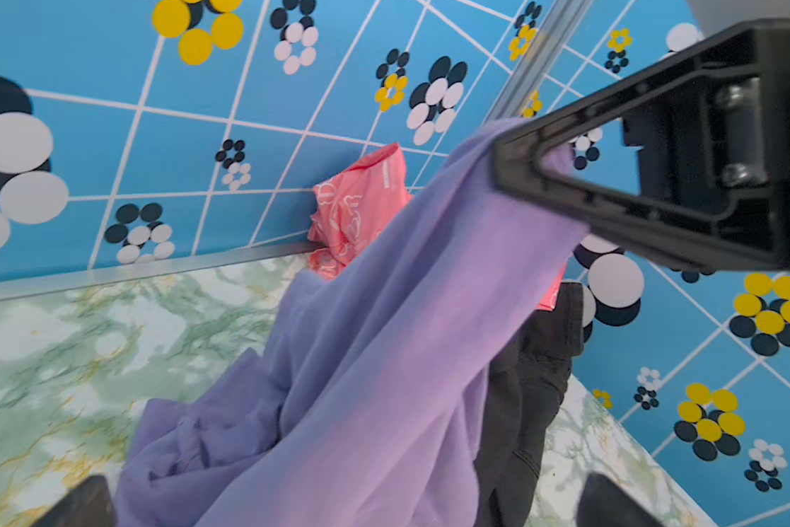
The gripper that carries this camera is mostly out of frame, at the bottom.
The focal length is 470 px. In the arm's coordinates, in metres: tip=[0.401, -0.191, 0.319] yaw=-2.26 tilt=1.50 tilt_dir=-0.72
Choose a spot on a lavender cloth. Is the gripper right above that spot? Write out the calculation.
Lavender cloth: at (381, 438)
Spot straight below the gripper: below the picture
Gap right in the picture ≈ 0.039 m
Gap up in the picture ≈ 0.057 m
Picture right, in the arm's axes = (cos(yaw), sin(yaw)) = (cos(-2.26), sin(-2.26)) = (-0.636, -0.772)
Picture up, in the arm's axes = (-sin(yaw), cos(yaw)) = (0.772, -0.636)
Move = gap right * picture right + gap up * picture up = 0.039 * (-0.636, -0.772) + 0.057 * (0.772, -0.636) = (0.019, -0.066) m
Target = tip + move = (0.401, -0.191) + (0.019, -0.066) = (0.420, -0.257) m
Length of the move = sqrt(0.019^2 + (-0.066)^2) = 0.069 m
Lined up (within 0.02 m)? 0.069 >= 0.02, so no
